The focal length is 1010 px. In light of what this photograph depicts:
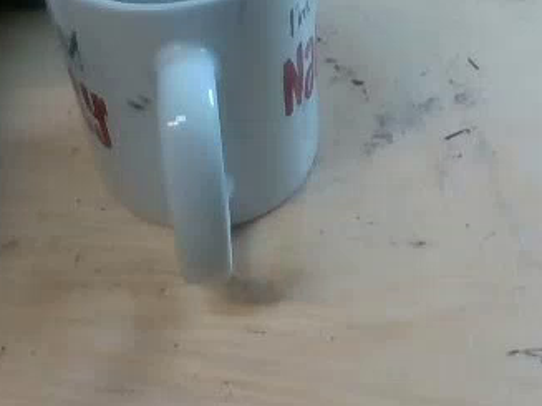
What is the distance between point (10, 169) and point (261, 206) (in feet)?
0.320

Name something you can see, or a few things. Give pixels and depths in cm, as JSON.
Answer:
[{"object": "white mug", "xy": [178, 27], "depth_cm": 28.2}]

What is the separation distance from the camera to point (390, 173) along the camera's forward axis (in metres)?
0.358

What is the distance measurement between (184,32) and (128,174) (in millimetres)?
68

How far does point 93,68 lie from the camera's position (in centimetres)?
30.2

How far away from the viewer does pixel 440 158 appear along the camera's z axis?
0.360m

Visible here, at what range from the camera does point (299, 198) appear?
354 millimetres

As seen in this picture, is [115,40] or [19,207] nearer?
[115,40]

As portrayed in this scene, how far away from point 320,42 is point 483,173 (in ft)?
0.299

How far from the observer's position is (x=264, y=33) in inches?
11.65

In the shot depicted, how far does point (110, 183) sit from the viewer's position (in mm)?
353

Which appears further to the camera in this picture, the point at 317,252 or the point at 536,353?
the point at 317,252

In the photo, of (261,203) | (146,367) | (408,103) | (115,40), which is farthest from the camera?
(408,103)

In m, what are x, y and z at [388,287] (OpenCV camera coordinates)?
(0.038, 0.027, 0.326)

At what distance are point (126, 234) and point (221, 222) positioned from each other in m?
0.073

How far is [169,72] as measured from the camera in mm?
280

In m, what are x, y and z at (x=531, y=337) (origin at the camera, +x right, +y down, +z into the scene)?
(0.079, 0.041, 0.309)

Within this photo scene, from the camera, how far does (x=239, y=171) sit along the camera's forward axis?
0.329m
